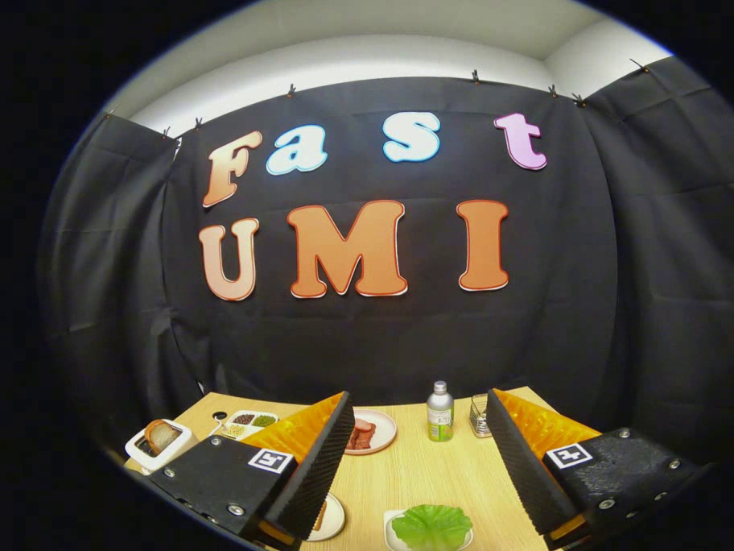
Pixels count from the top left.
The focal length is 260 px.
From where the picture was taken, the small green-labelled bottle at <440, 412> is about 0.486 meters away.
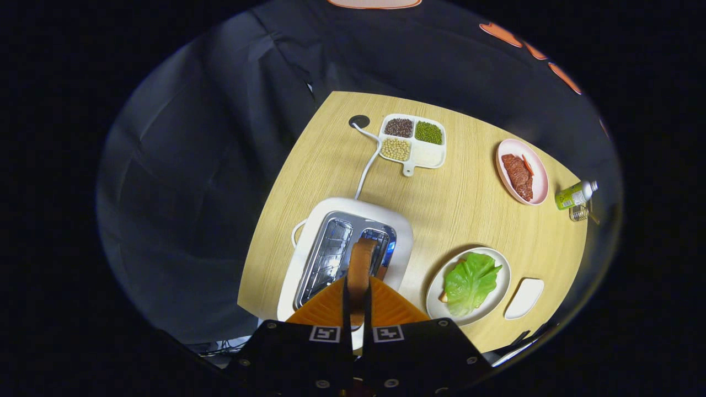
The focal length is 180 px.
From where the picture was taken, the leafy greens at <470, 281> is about 0.271 meters away.
